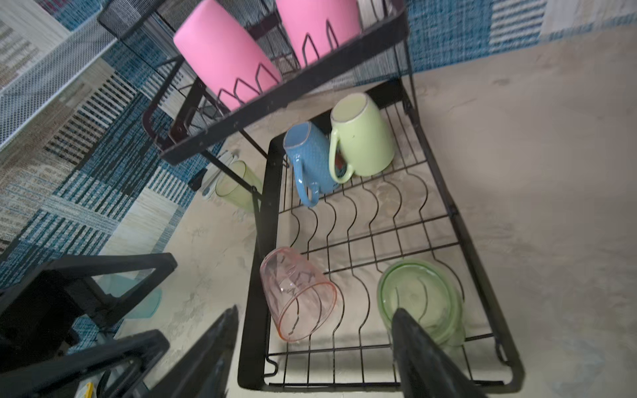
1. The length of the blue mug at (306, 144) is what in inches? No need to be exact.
About 5in
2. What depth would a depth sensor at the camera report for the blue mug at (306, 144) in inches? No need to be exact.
About 13in
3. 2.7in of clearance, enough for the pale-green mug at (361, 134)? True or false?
False
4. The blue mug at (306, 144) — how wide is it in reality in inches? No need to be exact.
About 2in
